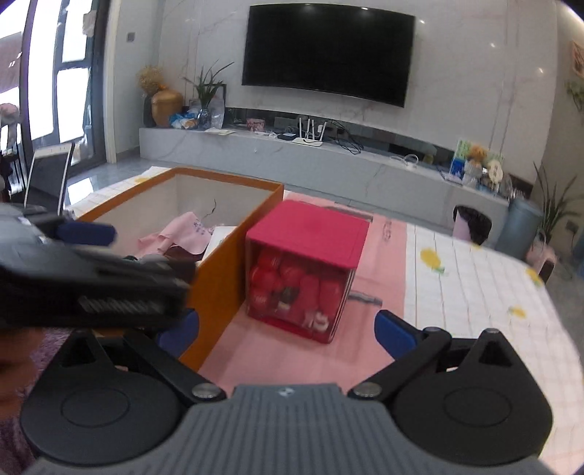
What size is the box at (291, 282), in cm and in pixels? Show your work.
Actual span ~ 15.5 cm
Edges: (277, 326), (316, 206)
Span in pixels = sqrt((316 - 277)**2 + (326 - 206)**2) = 126 px
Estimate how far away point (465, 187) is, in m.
1.44
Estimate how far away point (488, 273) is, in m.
0.46
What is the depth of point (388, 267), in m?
0.45
